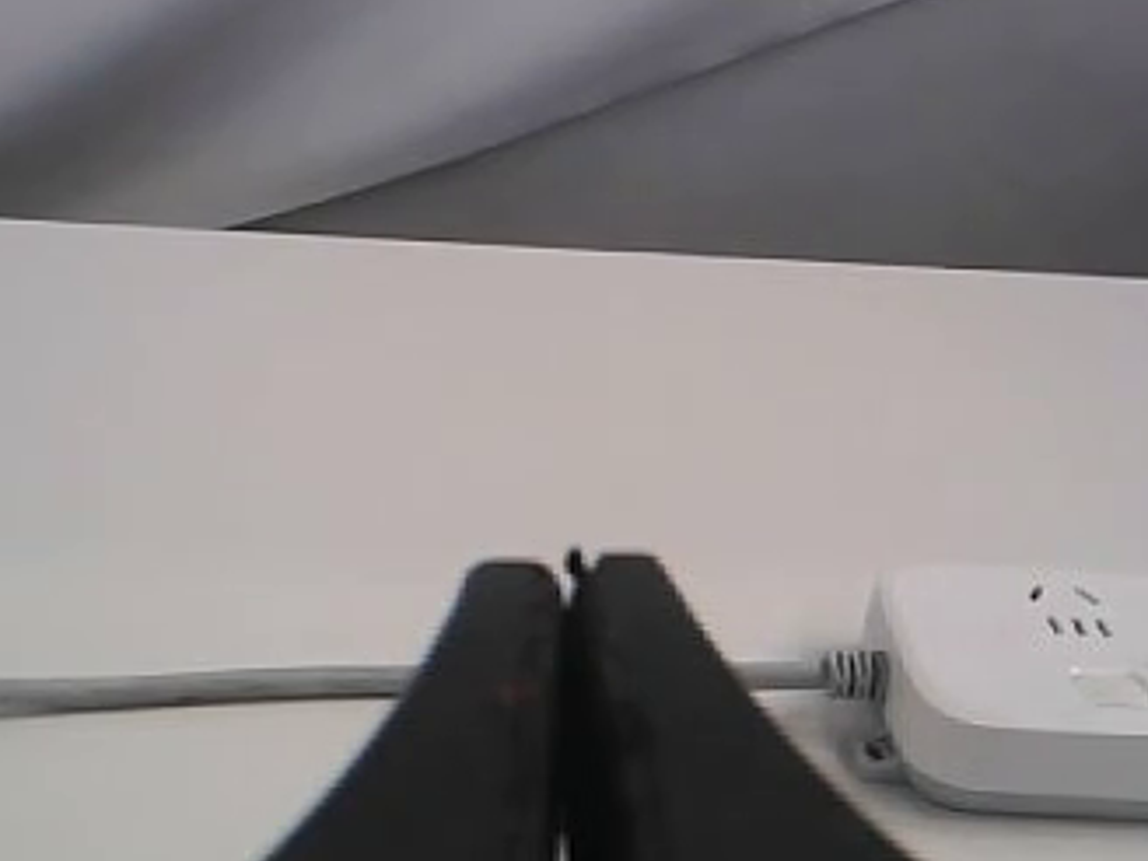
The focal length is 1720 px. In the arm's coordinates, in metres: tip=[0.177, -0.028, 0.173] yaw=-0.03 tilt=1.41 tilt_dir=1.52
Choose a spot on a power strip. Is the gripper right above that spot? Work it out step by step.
Power strip: at (1055, 694)
Spot straight below the gripper: below the image
Offset right in the image: about 0.144 m
Offset up in the image: about 0.225 m
Image right, in the arm's axes = (cos(yaw), sin(yaw)) = (cos(-0.03), sin(-0.03)) = (1.000, -0.030)
Image up, in the arm's axes = (-sin(yaw), cos(yaw)) = (0.030, 1.000)
Move = offset right * image right + offset up * image up = 0.144 * (1.000, -0.030) + 0.225 * (0.030, 1.000) = (0.151, 0.221) m
Target = tip + move = (0.177, -0.028) + (0.151, 0.221) = (0.328, 0.193) m
Distance to move = sqrt(0.151^2 + 0.221^2) = 0.268 m
Lined up (within 0.02 m)? 0.268 >= 0.02, so no
